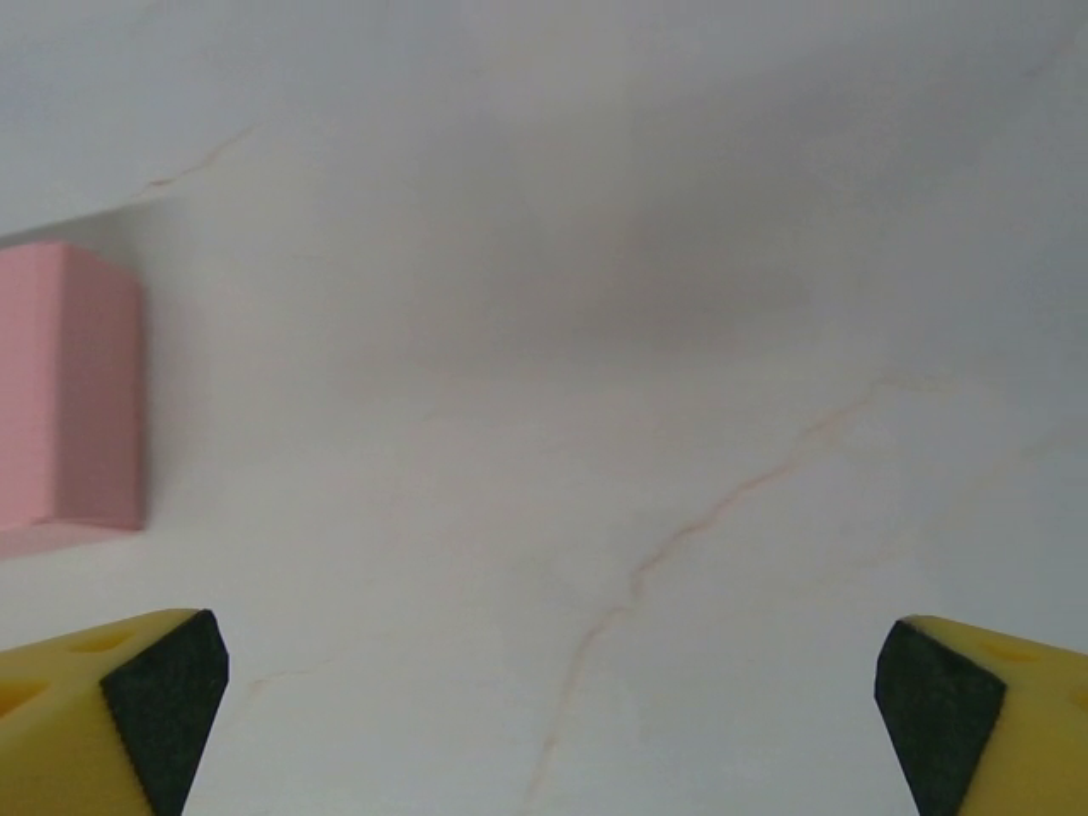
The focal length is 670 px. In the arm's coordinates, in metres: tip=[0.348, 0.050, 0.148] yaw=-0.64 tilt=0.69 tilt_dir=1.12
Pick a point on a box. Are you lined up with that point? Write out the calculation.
Box: at (68, 381)
Spot straight below the gripper: (608, 593)
Gap right in the image ~ -0.188 m
Gap up in the image ~ 0.071 m
Image right, in the arm's axes = (cos(yaw), sin(yaw)) = (cos(-0.64), sin(-0.64)) = (0.802, -0.597)
Image up, in the arm's axes = (-sin(yaw), cos(yaw)) = (0.597, 0.802)
Move = gap right * image right + gap up * image up = -0.188 * (0.802, -0.597) + 0.071 * (0.597, 0.802) = (-0.108, 0.169) m
Goal = tip + move = (0.348, 0.050) + (-0.108, 0.169) = (0.240, 0.219) m
Distance to move = sqrt((-0.108)**2 + 0.169**2) = 0.201 m
Lined up (within 0.02 m)? 0.201 >= 0.02, so no
